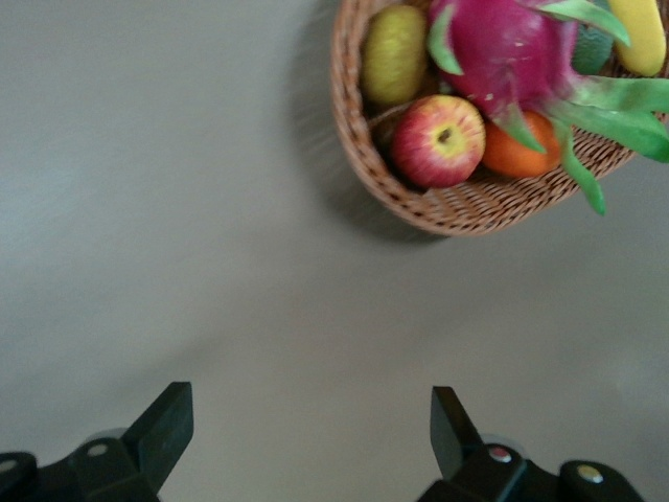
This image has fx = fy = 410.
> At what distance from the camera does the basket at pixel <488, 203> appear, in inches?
Depth: 13.9 inches.
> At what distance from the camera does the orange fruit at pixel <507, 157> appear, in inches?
Depth: 12.8 inches.
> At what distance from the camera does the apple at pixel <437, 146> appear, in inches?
Depth: 12.1 inches.
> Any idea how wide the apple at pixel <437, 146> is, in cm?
I'd put it at 6.9 centimetres.
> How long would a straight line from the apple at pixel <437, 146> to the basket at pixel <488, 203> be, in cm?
Best guess: 8.1 centimetres.
